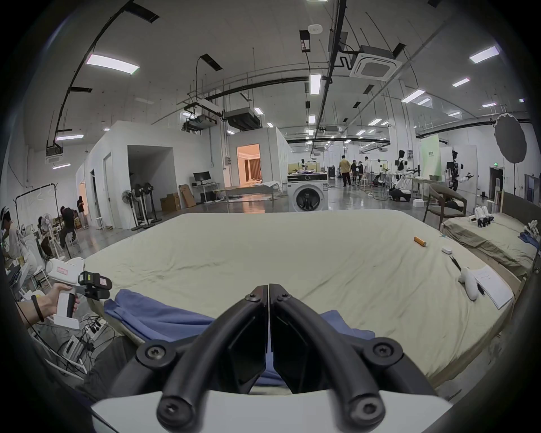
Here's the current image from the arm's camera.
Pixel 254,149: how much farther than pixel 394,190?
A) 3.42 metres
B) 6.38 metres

A

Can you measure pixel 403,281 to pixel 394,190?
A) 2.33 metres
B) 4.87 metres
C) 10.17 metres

B

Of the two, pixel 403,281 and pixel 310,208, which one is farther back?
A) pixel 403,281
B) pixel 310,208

B

